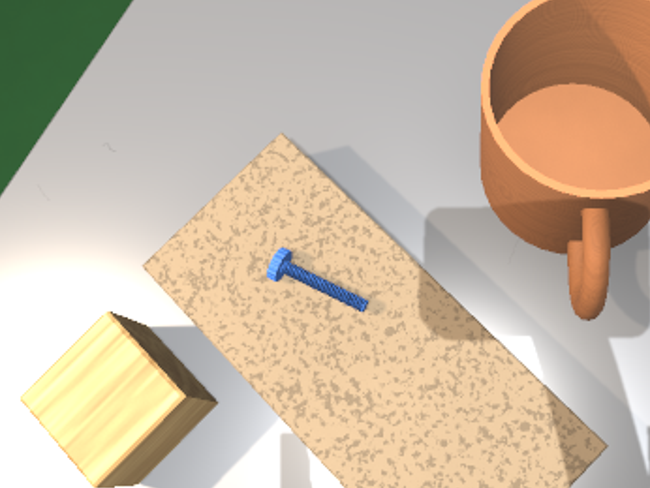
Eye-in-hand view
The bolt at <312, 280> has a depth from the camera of 15 in.
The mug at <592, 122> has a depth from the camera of 16 in.
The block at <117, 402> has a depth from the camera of 15 in.
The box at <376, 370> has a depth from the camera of 15 in.
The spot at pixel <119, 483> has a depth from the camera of 15 in.
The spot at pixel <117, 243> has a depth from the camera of 17 in.
